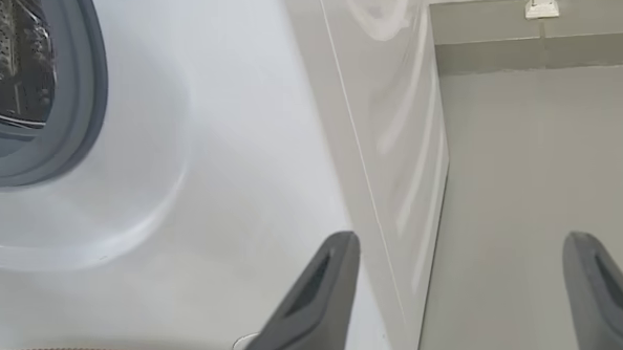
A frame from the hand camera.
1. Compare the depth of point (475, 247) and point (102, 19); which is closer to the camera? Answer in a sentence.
I'd say point (102, 19).
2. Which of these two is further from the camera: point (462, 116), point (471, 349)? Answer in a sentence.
Point (462, 116), it's more distant.
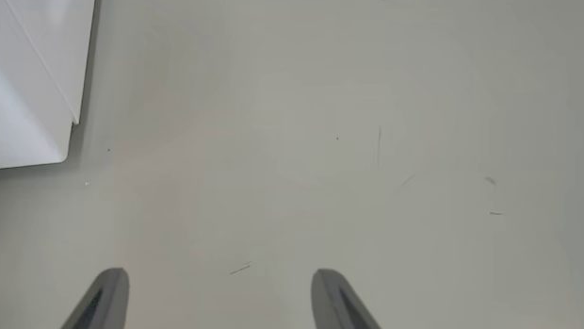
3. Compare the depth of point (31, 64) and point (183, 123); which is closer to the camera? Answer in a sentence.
I'd say point (31, 64).
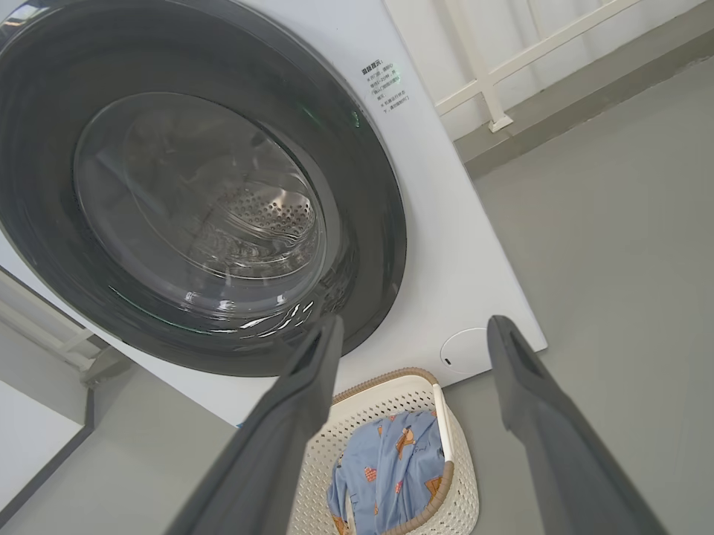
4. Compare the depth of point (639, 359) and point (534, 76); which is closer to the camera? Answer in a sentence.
I'd say point (639, 359).
